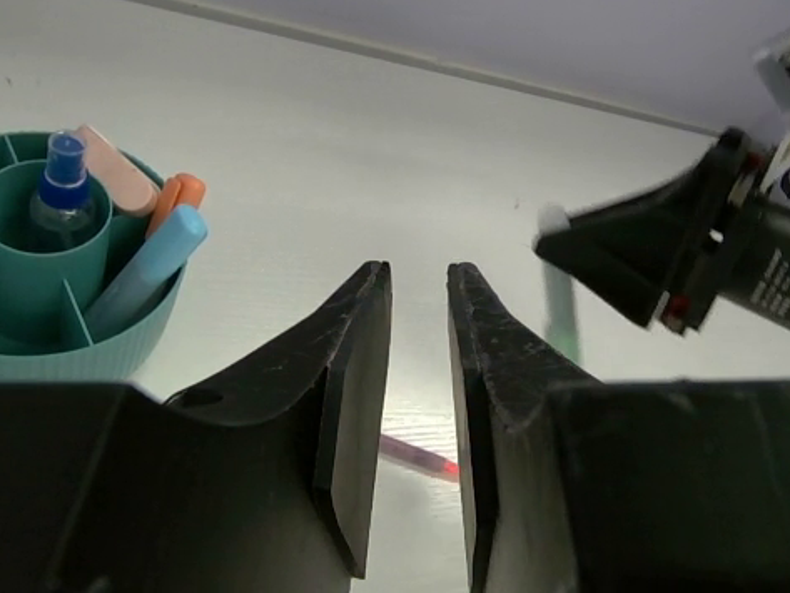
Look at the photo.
From the hand's current position, the blue marker near 167,249 is to the left.
For the fingertips to be even with the blue marker near 167,249, the arm must advance 12cm.
